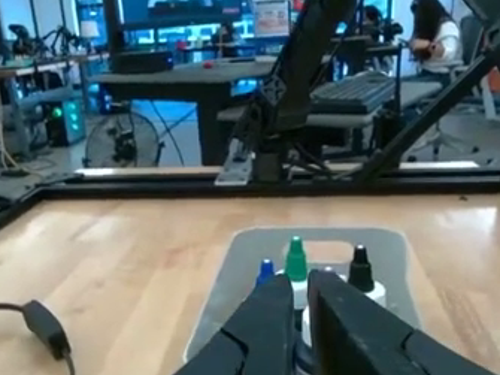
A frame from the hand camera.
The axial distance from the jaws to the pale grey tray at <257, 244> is 27 centimetres.
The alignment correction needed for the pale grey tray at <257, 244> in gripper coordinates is 1 centimetre left and 12 centimetres down.
